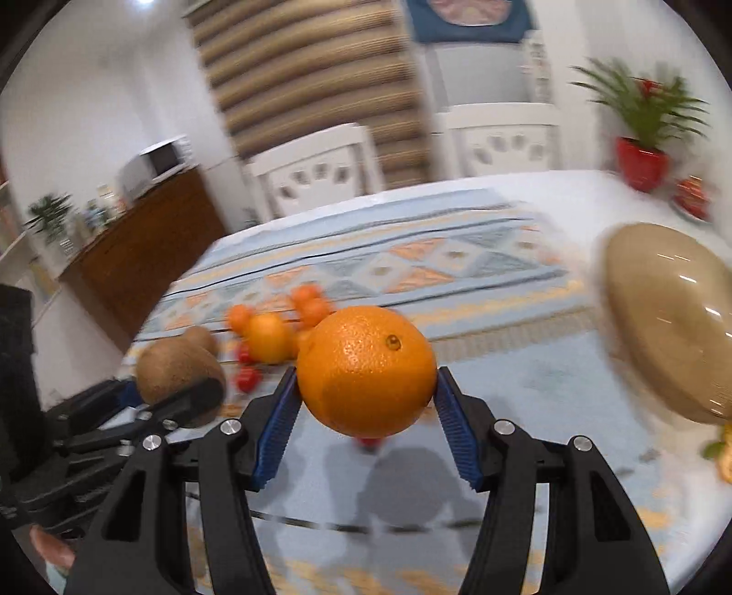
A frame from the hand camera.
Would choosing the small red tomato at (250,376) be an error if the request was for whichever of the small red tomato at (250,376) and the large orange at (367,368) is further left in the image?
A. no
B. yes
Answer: A
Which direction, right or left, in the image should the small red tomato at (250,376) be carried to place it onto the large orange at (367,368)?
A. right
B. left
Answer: A
